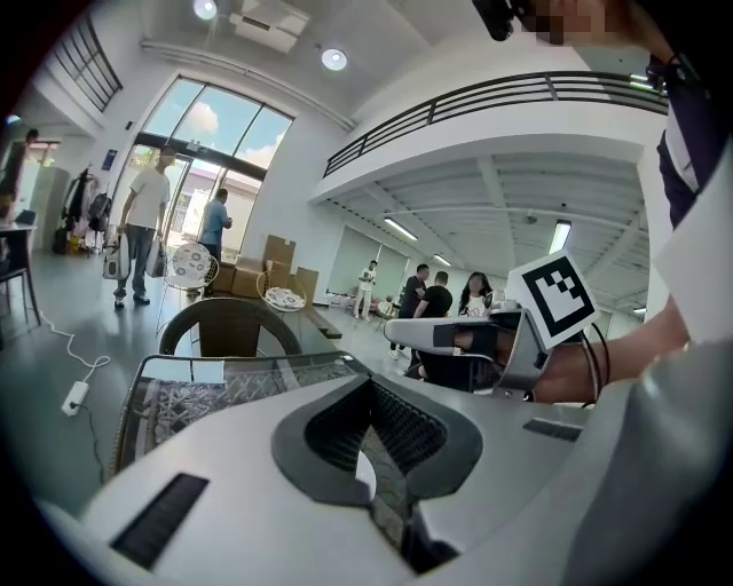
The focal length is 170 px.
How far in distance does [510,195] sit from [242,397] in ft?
9.625

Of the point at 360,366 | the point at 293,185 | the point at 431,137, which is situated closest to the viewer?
the point at 360,366

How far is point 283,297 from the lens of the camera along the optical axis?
1593 millimetres

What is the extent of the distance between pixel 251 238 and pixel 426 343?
13.402ft

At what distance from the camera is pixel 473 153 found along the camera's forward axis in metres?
1.178

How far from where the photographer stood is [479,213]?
7.950 feet

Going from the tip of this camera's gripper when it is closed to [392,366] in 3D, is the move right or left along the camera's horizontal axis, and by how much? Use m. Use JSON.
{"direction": "right", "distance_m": 0.358}

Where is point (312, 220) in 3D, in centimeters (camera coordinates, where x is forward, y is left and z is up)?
(380.9, 132.4, 168.6)

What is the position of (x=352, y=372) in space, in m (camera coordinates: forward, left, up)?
(0.516, 0.051, -0.256)

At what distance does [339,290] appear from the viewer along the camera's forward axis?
476.2 centimetres

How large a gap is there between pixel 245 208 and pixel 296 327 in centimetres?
300.5

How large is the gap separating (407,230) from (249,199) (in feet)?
11.746

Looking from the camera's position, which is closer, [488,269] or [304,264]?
[304,264]

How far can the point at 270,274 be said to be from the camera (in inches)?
116.87

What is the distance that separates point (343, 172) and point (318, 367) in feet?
10.263

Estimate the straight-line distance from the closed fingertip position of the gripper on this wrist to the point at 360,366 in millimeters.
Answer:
497

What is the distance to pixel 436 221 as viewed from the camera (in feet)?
11.126

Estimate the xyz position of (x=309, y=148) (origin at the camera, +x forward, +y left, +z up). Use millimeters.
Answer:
(3241, 1362, 3353)

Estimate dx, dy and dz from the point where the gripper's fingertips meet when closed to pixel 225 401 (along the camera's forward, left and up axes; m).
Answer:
(0.137, 0.288, -0.162)

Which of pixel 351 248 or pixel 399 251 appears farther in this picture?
pixel 399 251

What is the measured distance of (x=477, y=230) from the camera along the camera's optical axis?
120.78 inches

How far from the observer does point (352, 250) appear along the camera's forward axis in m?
4.710

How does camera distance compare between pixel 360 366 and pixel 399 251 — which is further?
pixel 399 251

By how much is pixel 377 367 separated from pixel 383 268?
347.1cm

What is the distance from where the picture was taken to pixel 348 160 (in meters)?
2.922

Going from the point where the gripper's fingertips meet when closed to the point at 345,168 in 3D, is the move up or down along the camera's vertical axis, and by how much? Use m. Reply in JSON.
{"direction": "up", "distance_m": 2.152}

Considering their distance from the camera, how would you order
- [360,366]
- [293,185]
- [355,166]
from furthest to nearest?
1. [293,185]
2. [355,166]
3. [360,366]
